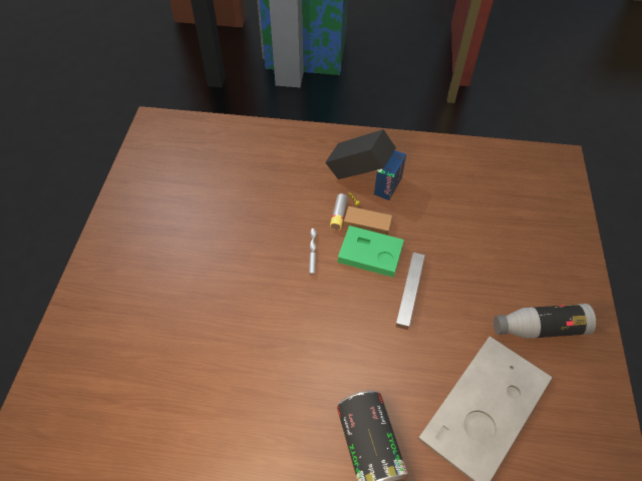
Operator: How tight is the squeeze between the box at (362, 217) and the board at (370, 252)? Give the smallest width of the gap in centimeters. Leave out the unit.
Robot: 1
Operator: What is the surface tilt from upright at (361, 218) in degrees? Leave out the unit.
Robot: 88
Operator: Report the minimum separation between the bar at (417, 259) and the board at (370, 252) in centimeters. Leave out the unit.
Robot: 2
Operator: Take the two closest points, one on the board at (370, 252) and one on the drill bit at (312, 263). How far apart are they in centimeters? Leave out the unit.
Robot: 4
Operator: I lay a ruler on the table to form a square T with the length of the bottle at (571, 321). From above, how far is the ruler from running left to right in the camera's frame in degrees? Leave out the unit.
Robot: 85
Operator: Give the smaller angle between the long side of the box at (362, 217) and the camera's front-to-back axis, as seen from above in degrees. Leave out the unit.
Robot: 76
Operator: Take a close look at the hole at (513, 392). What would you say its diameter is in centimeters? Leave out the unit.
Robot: 2
